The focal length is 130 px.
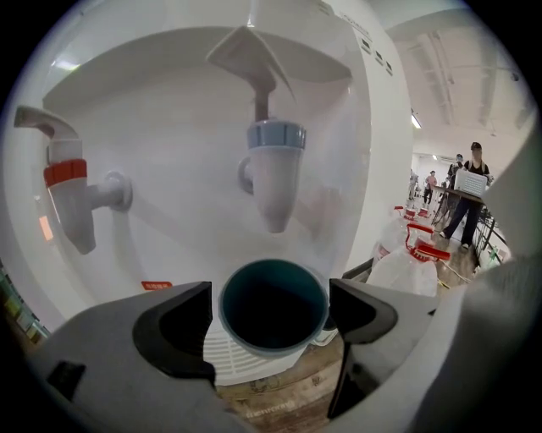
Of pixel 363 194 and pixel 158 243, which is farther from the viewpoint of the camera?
pixel 363 194

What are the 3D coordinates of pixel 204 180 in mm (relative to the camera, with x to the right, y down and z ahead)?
(-50, -27, 86)

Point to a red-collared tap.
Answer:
(68,190)

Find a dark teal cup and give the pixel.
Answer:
(273, 304)

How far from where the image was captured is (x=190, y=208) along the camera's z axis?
0.089m

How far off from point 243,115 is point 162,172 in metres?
0.072

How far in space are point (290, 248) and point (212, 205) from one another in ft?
0.279

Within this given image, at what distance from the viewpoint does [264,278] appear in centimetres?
9.8

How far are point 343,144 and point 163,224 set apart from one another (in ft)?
0.551

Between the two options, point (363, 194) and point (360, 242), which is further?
point (360, 242)

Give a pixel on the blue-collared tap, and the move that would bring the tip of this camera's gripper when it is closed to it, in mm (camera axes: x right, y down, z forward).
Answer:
(275,173), offset (-6, -70, -62)

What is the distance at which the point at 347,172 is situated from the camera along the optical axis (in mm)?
108

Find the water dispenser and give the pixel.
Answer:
[168,111]

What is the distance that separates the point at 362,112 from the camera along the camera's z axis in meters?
0.084

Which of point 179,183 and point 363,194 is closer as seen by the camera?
point 179,183

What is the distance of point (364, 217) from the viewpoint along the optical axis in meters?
0.579

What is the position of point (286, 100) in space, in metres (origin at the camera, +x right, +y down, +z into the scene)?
(0.012, -0.090, 0.077)

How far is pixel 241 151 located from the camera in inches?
3.45

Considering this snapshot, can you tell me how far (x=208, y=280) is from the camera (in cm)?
11.3

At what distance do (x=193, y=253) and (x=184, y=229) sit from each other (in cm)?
2.3

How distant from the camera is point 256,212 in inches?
4.20
